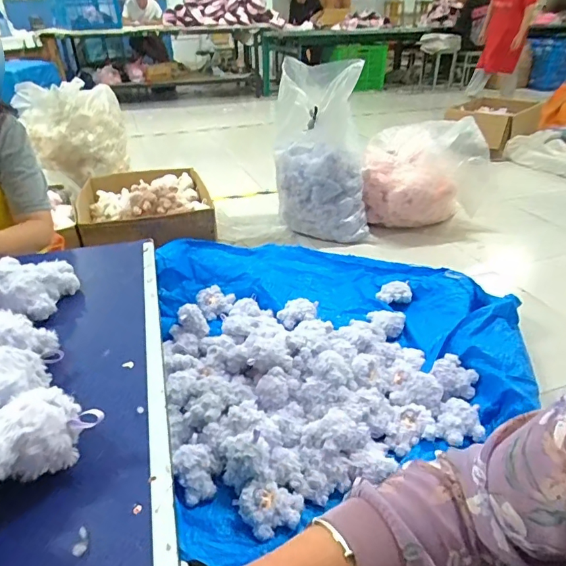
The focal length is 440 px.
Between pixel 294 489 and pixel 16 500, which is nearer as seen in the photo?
pixel 16 500

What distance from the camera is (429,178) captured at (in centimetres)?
189.9

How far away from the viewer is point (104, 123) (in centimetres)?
194.6

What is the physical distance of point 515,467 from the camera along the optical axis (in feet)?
0.991

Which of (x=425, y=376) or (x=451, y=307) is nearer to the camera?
(x=425, y=376)

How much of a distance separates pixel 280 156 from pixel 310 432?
1154mm

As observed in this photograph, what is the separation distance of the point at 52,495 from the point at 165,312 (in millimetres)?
1023

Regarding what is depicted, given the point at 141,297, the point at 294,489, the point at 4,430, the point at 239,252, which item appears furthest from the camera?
the point at 239,252

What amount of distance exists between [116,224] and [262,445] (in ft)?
3.288

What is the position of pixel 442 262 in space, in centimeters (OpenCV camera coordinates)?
(73.7, -9.3, 204.0)

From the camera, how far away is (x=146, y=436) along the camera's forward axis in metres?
0.462

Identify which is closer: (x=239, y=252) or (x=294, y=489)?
(x=294, y=489)

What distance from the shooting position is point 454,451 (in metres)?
0.375

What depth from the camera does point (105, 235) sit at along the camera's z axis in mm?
1612

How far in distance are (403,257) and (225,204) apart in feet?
2.968

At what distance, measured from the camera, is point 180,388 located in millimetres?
1120

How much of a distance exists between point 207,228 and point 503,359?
1.036 m

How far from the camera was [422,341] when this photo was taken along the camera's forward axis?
1.354 m

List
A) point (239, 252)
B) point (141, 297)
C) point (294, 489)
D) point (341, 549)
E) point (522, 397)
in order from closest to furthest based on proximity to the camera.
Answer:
point (341, 549)
point (141, 297)
point (294, 489)
point (522, 397)
point (239, 252)

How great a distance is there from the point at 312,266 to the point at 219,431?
2.699 ft

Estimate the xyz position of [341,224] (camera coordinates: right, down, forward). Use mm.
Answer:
(257, -257, 1927)

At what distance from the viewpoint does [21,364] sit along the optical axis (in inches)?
18.39

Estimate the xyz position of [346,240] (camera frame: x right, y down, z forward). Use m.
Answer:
(0.284, -0.190, 1.978)
